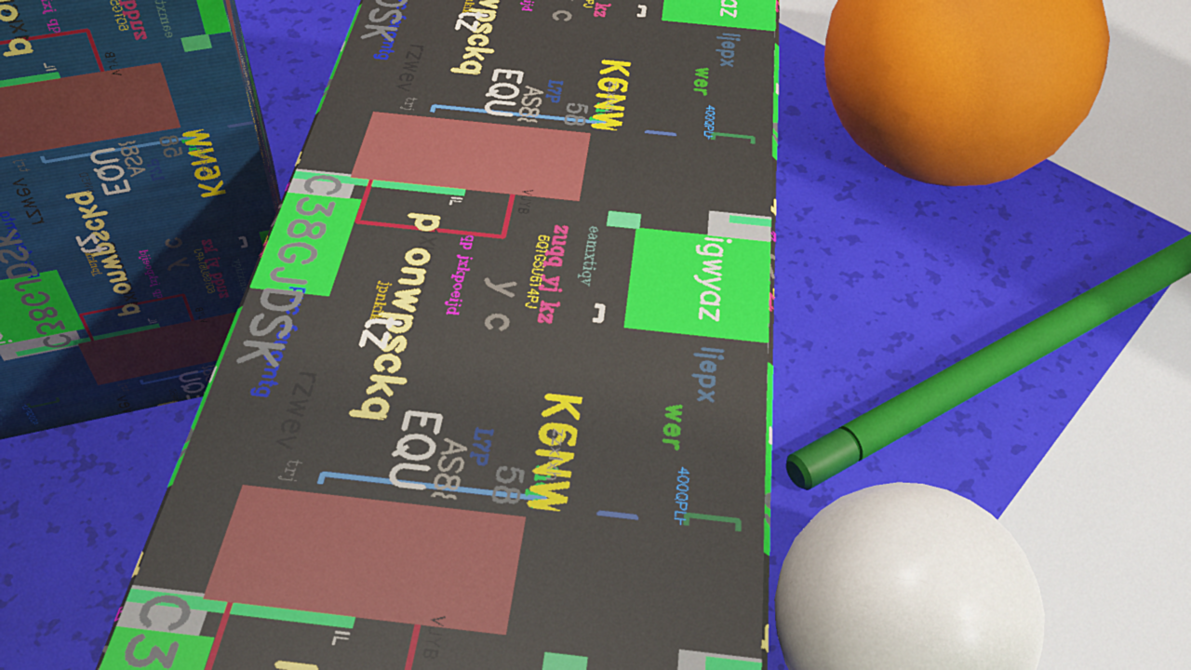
distance from point (789,144) to the ball seen at (907,587) is roughly 15 cm
As far as I can tell, the ball seen at (907,587) is 18 cm from the camera.
Along the camera's viewing axis, point (846,20) is 27 cm out.
The z-distance from the camera to point (158,327) is 22 cm.
Point (557,180) has a depth from the camera of 18 cm.
The front-to-back separation from point (387,642) back to point (587,228) is 4 cm.
As the crow flies, point (846,20) to point (387,642) is 19 cm.
